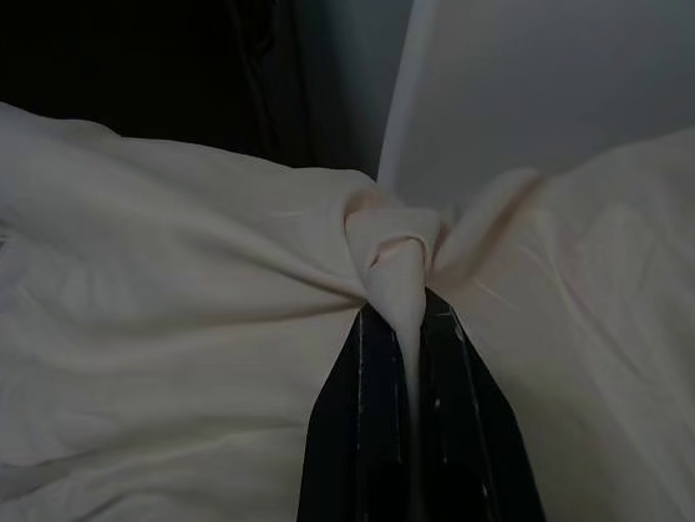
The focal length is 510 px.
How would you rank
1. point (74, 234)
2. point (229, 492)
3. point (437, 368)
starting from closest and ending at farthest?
point (437, 368)
point (229, 492)
point (74, 234)

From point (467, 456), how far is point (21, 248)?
0.505ft

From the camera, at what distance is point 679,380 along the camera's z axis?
4.30 inches

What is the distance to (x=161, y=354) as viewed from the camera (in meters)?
0.136

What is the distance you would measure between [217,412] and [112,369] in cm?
3.4

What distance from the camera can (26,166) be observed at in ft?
0.504

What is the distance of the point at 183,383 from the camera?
13.0 cm

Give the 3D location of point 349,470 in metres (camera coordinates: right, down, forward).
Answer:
(0.000, 0.028, 0.070)

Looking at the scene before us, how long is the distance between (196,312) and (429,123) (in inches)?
11.38

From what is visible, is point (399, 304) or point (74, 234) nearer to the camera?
point (399, 304)

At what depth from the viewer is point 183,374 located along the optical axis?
0.431 ft

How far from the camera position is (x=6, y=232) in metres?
0.166

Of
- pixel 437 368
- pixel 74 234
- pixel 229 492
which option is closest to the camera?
pixel 437 368

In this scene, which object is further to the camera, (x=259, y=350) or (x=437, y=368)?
(x=259, y=350)

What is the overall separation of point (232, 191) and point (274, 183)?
0.039 ft

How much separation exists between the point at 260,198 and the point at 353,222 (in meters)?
0.030

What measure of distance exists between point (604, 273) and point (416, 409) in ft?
0.246

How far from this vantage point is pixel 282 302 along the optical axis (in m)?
0.128

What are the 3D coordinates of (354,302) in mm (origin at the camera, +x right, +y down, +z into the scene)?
(2, 10, 122)

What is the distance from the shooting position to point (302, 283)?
12.8cm

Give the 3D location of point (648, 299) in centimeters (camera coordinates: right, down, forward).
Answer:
(7.4, 0.9, 12.2)

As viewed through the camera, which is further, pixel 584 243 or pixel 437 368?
pixel 584 243

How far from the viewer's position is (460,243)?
0.127 m
